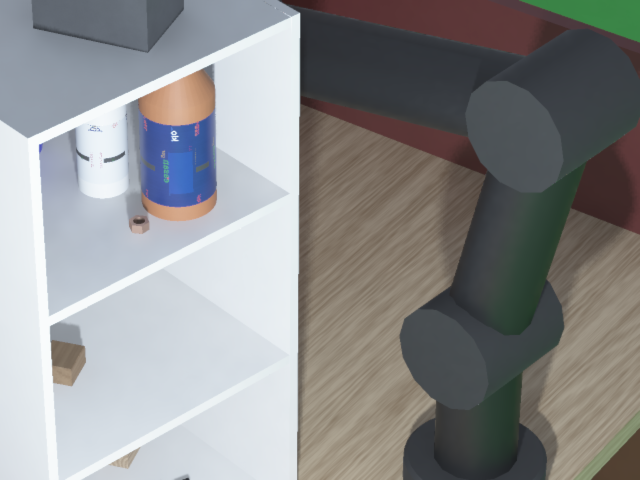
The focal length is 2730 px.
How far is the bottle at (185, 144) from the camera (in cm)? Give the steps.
Actual size: about 6.5 cm
Endpoints: (140, 146), (215, 143)
Size in pixels = sqrt((215 - 140)^2 + (146 - 143)^2) = 75 px
Depth = focal length * actual size / size in pixels = 2730 * 6.5 / 75 = 236.6 cm
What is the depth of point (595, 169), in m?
3.04
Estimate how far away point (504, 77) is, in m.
2.35
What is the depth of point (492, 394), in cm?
259.4
